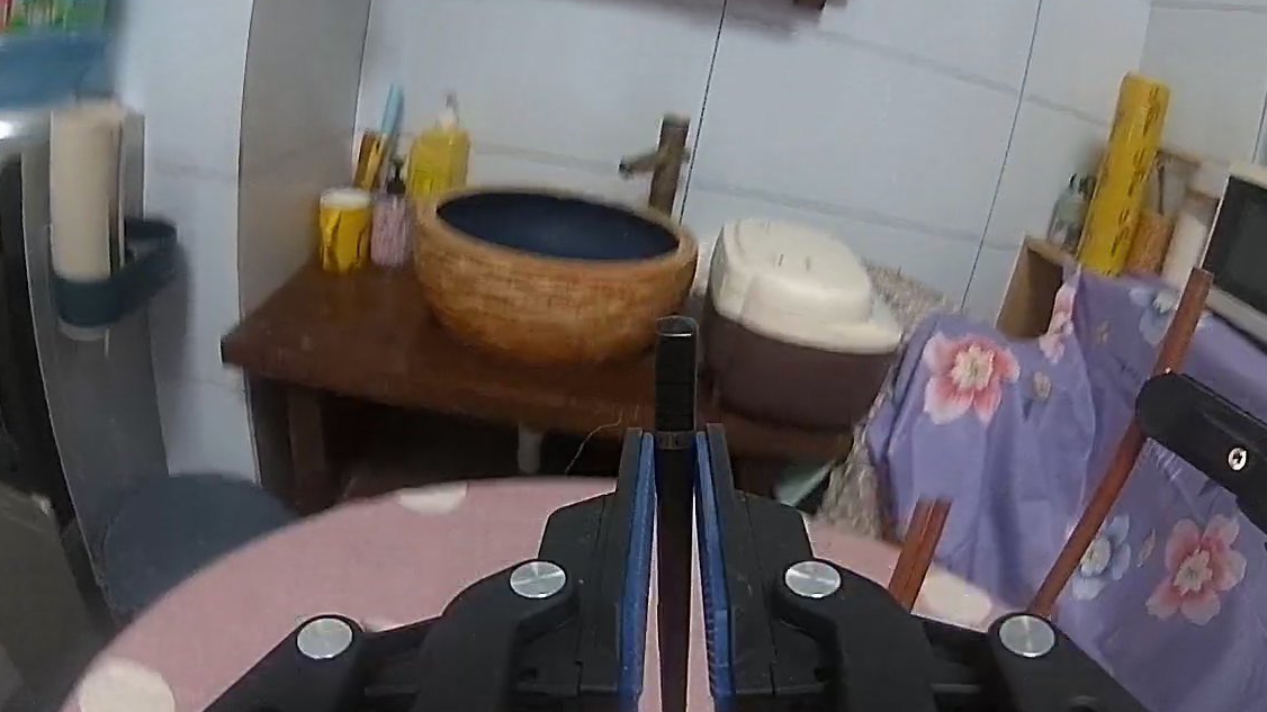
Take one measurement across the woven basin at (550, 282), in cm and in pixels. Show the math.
Physical size ≈ 34.7 cm
Edge pixels: (414, 272), (692, 279)
Size in the image = √((692 − 414)² + (279 − 272)²) = 278 px
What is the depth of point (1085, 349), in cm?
102.0
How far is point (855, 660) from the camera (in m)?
0.063
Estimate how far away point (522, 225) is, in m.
1.030
